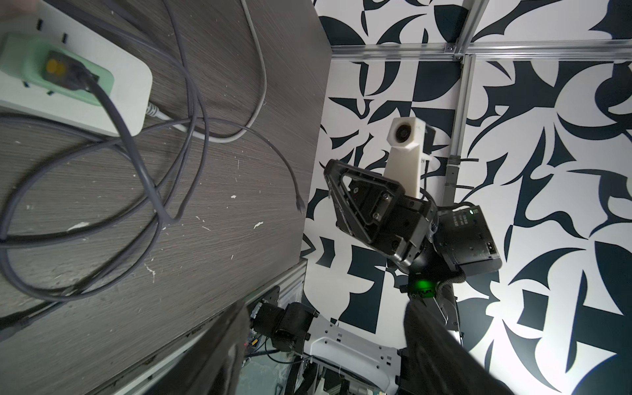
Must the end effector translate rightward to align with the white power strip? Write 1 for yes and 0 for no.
0

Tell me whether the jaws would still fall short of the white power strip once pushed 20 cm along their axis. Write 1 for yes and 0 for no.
0

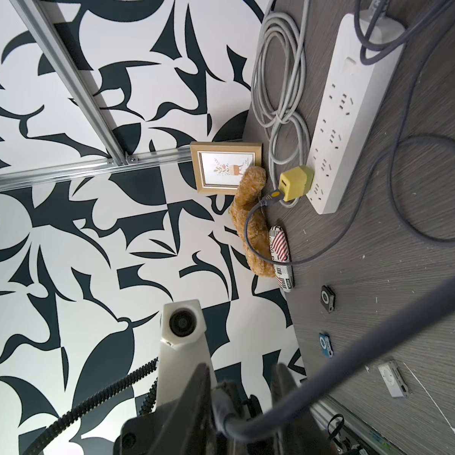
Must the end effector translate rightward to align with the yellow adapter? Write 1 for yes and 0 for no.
1

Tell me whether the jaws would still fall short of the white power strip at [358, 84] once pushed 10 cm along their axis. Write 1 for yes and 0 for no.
1

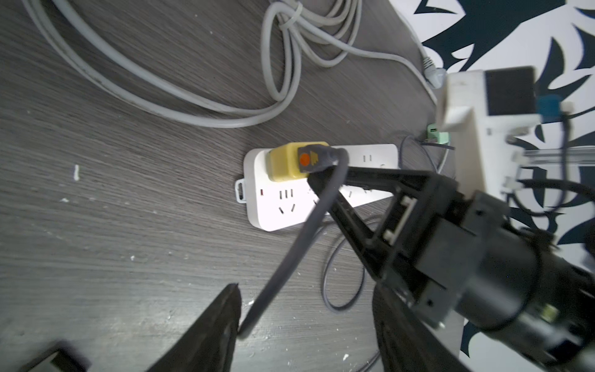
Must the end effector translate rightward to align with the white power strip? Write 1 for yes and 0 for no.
0

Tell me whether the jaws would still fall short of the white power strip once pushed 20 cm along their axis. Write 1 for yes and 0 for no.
0

